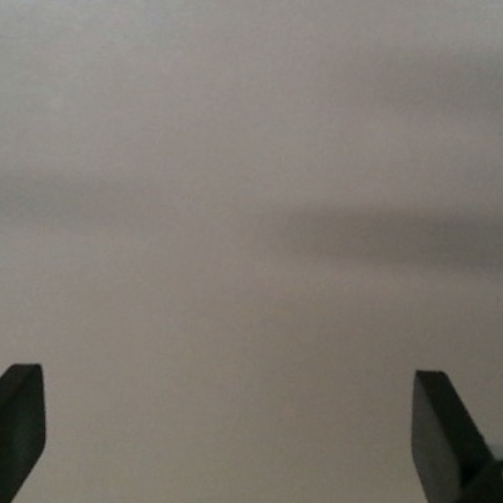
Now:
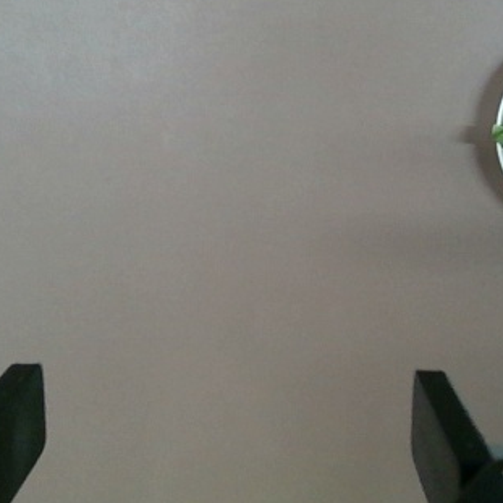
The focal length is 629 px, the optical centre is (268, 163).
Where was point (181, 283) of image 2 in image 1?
[78, 334]
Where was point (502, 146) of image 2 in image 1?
out of view
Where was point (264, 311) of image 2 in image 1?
[207, 387]
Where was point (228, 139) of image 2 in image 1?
[162, 111]
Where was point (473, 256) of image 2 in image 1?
out of view
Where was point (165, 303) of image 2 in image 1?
[52, 360]
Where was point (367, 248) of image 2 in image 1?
[382, 307]
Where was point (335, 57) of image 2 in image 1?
out of view
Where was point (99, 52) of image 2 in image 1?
out of view
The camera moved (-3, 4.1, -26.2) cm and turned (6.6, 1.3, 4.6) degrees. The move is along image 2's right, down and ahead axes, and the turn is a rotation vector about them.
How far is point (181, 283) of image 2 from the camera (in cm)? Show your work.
In image 1: (78, 334)
Lens distortion: small
Without the rotation = (78, 334) rotated by (-6.6, -1.3, -4.6) degrees = (72, 432)
Parallax in y = 432 - 283 = 149 px
Pixels from centre = 432 - 163 = 269 px
Depth = (focal length * move down - pixels from centre * move ahead) / parallax = (629 * 4.1 - 269 * (-26.2)) / 149 = (2578.9 - (-7047.8)) / 149 = 9626.7 / 149 = 64.6 cm
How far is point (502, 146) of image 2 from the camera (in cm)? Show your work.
In image 1: out of view, so can't triangulate
Depth: about 60.0 cm
